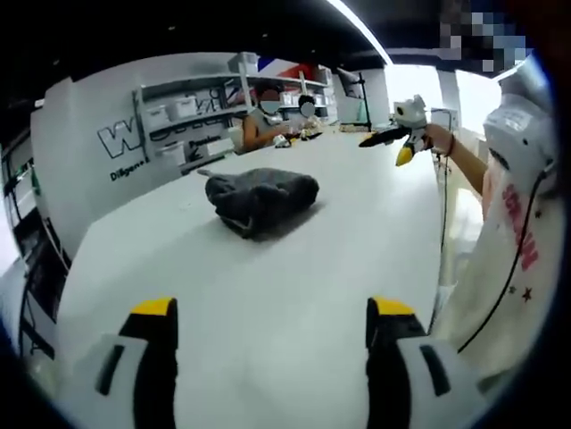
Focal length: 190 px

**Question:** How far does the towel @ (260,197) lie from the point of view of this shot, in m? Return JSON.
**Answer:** {"value_m": 0.30}

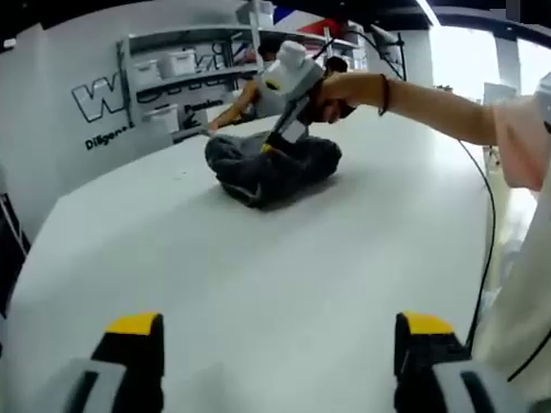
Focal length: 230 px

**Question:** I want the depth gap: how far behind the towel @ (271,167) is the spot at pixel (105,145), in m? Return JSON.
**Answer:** {"value_m": 1.59}

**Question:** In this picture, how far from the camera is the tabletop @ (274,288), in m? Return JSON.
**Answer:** {"value_m": 0.19}

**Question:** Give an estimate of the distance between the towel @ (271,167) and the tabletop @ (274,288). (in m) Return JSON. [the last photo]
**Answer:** {"value_m": 0.17}

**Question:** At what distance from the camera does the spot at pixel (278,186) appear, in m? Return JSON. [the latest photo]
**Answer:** {"value_m": 0.33}

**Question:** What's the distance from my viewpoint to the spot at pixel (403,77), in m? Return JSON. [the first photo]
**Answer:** {"value_m": 3.80}

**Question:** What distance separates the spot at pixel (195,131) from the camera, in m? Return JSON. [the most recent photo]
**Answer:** {"value_m": 2.15}

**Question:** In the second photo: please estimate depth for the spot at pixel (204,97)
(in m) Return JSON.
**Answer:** {"value_m": 3.00}

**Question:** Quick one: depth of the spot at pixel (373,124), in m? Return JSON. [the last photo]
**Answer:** {"value_m": 0.81}

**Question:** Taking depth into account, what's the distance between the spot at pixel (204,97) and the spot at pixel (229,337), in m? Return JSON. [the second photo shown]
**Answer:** {"value_m": 3.46}

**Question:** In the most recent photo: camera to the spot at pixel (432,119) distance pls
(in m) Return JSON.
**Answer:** {"value_m": 0.29}

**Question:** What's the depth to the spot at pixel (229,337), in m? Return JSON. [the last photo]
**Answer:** {"value_m": 0.15}

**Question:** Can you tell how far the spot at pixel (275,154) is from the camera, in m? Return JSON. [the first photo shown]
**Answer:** {"value_m": 1.05}

